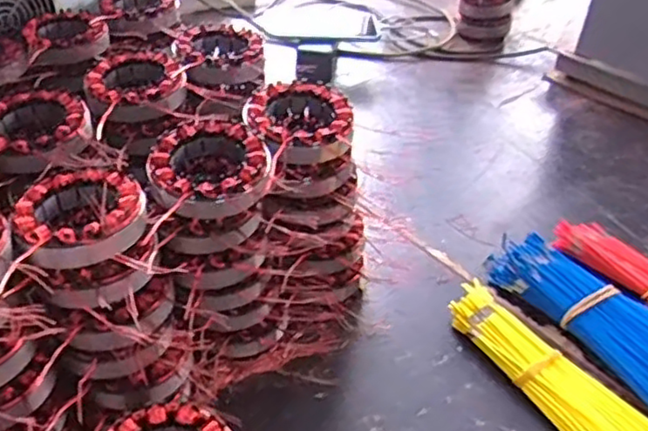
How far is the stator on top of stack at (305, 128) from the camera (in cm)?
53.0
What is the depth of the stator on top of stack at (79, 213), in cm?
44.5
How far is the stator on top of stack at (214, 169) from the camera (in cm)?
48.7
